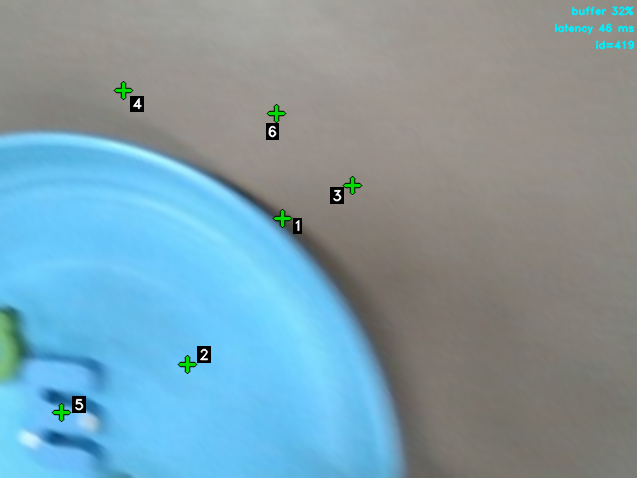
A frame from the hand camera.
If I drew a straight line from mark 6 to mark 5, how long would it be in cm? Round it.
11 centimeters
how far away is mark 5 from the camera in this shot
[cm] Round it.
23 centimeters
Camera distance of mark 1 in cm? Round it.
22 centimeters
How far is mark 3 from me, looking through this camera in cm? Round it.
22 centimeters
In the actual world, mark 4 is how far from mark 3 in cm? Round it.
7 centimeters
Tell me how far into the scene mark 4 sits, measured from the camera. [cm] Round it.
22 centimeters
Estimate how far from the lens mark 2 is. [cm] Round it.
22 centimeters
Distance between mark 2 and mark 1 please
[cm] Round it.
5 centimeters
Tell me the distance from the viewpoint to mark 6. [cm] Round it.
22 centimeters
